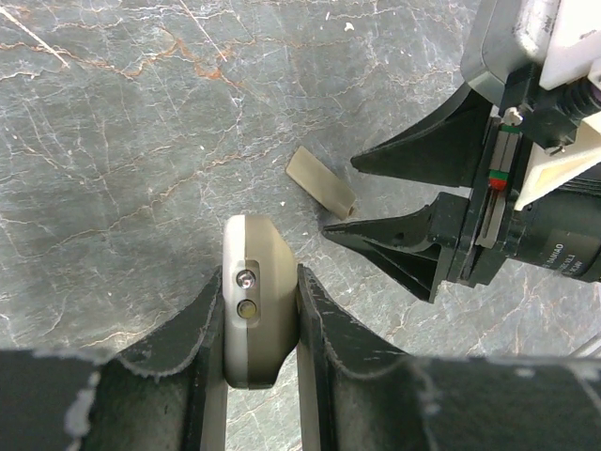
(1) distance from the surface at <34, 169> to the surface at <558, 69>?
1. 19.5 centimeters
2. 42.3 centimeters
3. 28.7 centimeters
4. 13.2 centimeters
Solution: 1
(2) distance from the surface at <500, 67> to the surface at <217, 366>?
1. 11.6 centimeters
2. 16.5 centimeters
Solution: 1
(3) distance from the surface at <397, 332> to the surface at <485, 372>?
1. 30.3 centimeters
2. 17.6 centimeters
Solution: 1
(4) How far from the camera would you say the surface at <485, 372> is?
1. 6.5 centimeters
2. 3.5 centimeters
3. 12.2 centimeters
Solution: 2
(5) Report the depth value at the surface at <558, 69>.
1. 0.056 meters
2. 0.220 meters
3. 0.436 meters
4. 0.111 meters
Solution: 4
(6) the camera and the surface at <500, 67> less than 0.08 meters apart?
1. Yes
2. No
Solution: 2
